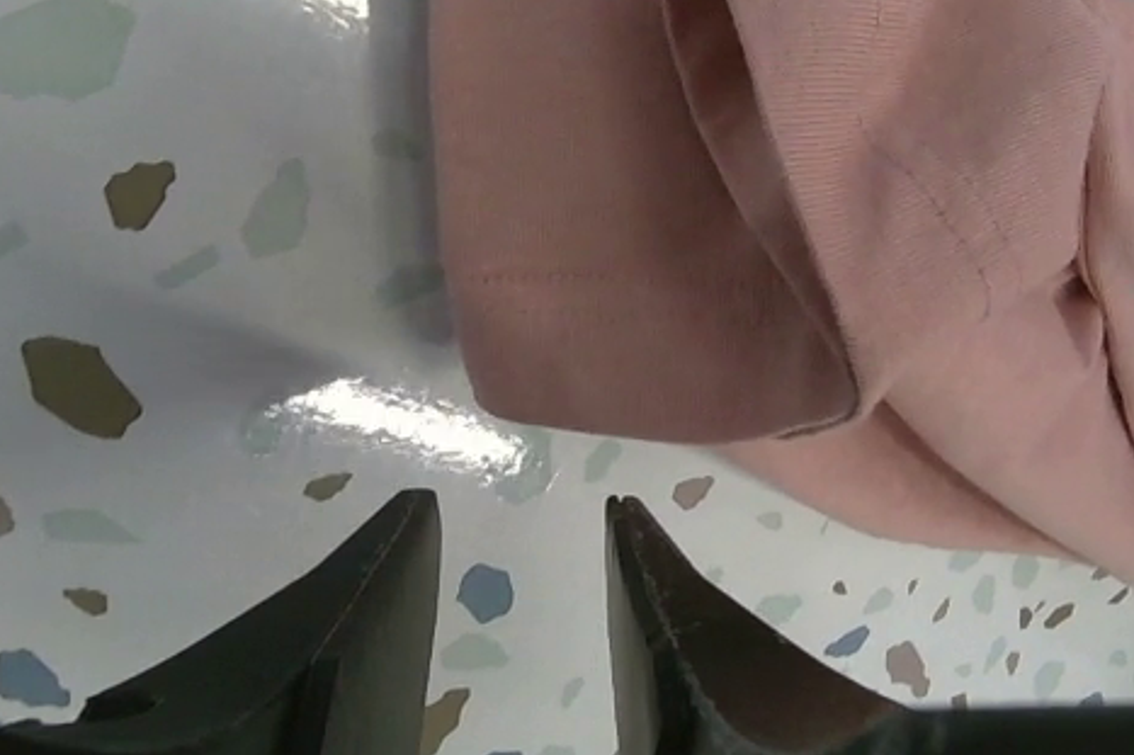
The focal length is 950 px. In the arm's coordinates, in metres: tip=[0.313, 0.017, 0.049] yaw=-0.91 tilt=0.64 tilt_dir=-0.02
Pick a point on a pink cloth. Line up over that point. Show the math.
Pink cloth: pixel (829, 188)
Going straight down, the gripper lands at: (435, 412)
Offset right in the image ≈ 0.029 m
Offset up in the image ≈ 0.054 m
Image right, in the arm's axes = (cos(yaw), sin(yaw)) = (cos(-0.91), sin(-0.91)) = (0.614, -0.790)
Image up, in the arm's axes = (-sin(yaw), cos(yaw)) = (0.790, 0.614)
Move = offset right × image right + offset up × image up = 0.029 × (0.614, -0.790) + 0.054 × (0.790, 0.614) = (0.060, 0.010) m
New position = tip + move = (0.313, 0.017) + (0.060, 0.010) = (0.373, 0.027) m
Distance to move = √(0.060² + 0.010²) = 0.061 m
Already lined up (within 0.02 m)? 0.061 ≥ 0.02, so no
